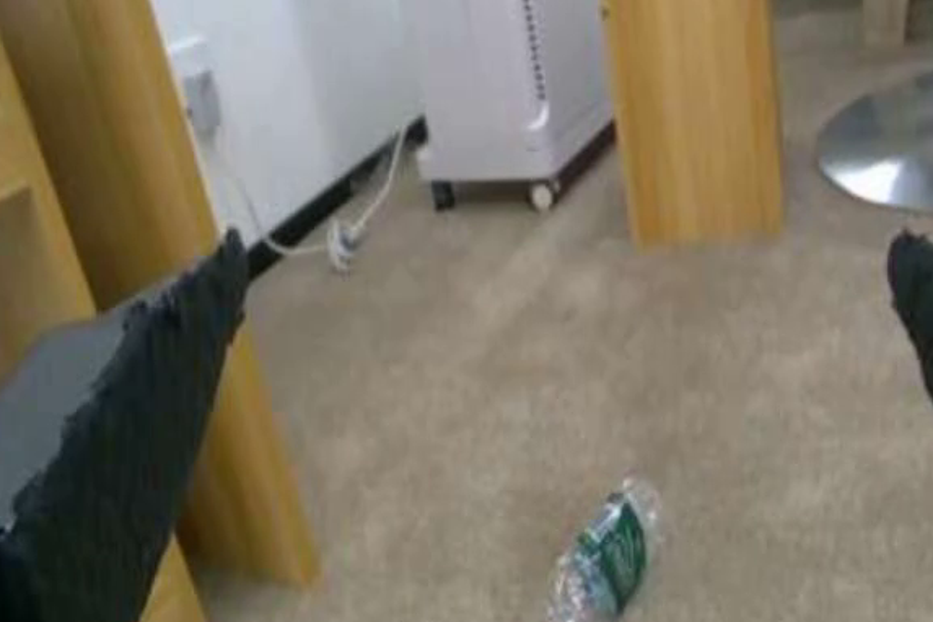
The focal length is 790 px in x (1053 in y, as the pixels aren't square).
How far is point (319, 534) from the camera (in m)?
0.911
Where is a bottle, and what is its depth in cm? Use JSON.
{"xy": [590, 578], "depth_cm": 68.0}
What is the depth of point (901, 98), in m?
1.432
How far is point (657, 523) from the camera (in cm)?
78.1
